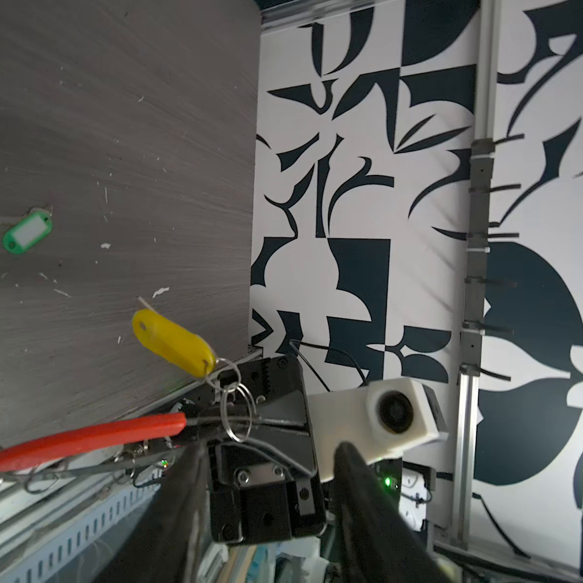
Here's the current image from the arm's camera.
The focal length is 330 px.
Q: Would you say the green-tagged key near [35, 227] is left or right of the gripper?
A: Left, that's it.
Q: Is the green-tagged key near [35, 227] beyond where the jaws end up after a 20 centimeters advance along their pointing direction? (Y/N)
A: Y
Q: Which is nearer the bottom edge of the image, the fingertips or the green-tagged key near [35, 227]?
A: The fingertips are closer to the bottom edge than the green-tagged key near [35, 227].
